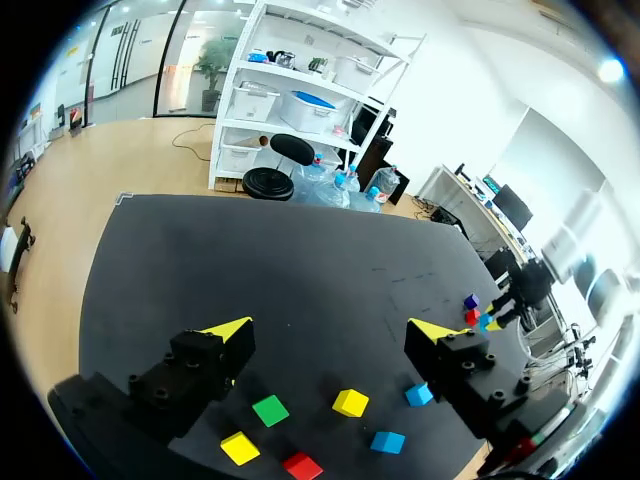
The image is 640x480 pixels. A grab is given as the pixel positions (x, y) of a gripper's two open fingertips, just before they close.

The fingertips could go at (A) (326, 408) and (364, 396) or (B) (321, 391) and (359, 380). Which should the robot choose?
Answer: A

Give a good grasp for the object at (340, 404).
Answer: [[345, 425], [351, 382]]

